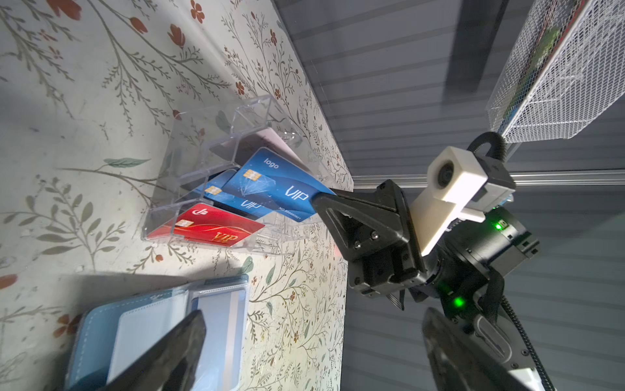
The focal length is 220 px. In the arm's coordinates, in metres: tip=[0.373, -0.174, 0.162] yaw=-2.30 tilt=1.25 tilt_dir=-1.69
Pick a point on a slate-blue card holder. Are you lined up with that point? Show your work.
Slate-blue card holder: pixel (98, 325)
Where the gripper would land if it went straight down: (108, 286)
Gap right in the image ≈ -0.014 m
Gap up in the image ≈ -0.014 m
Image right, in the arm's axes = (cos(yaw), sin(yaw)) = (cos(-2.30), sin(-2.30)) = (-0.666, -0.746)
Image up, in the arm's axes = (-sin(yaw), cos(yaw)) = (0.746, -0.666)
Move = gap right × image right + gap up × image up = -0.014 × (-0.666, -0.746) + (-0.014) × (0.746, -0.666) = (-0.001, 0.020) m
Goal = tip + move = (0.373, -0.174) + (-0.001, 0.020) = (0.372, -0.154) m
Length of the move = √((-0.001)² + 0.020²) = 0.02002 m
Lined up (within 0.02 m)? 0.02002 ≥ 0.02, so no
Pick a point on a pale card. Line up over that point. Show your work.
Pale card: pixel (270, 135)
Where the gripper would land if it went straight down: (108, 286)
Gap right in the image ≈ 0.040 m
Gap up in the image ≈ 0.098 m
Image right, in the arm's axes = (cos(yaw), sin(yaw)) = (cos(-2.30), sin(-2.30)) = (-0.666, -0.746)
Image up, in the arm's axes = (-sin(yaw), cos(yaw)) = (0.746, -0.666)
Move = gap right × image right + gap up × image up = 0.040 × (-0.666, -0.746) + 0.098 × (0.746, -0.666) = (0.046, -0.095) m
Goal = tip + move = (0.373, -0.174) + (0.046, -0.095) = (0.419, -0.269) m
Length of the move = √(0.046² + (-0.095)²) = 0.106 m
Lined up before the move (within 0.02 m)? 0.106 ≥ 0.02, so no
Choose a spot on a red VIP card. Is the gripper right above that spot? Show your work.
Red VIP card: pixel (209, 228)
Where the gripper would land if it went straight down: (108, 286)
Gap right in the image ≈ 0.055 m
Gap up in the image ≈ 0.034 m
Image right, in the arm's axes = (cos(yaw), sin(yaw)) = (cos(-2.30), sin(-2.30)) = (-0.666, -0.746)
Image up, in the arm's axes = (-sin(yaw), cos(yaw)) = (0.746, -0.666)
Move = gap right × image right + gap up × image up = 0.055 × (-0.666, -0.746) + 0.034 × (0.746, -0.666) = (-0.011, -0.064) m
Goal = tip + move = (0.373, -0.174) + (-0.011, -0.064) = (0.362, -0.238) m
Length of the move = √((-0.011)² + (-0.064)²) = 0.065 m
Lined up (within 0.02 m)? 0.065 ≥ 0.02, so no
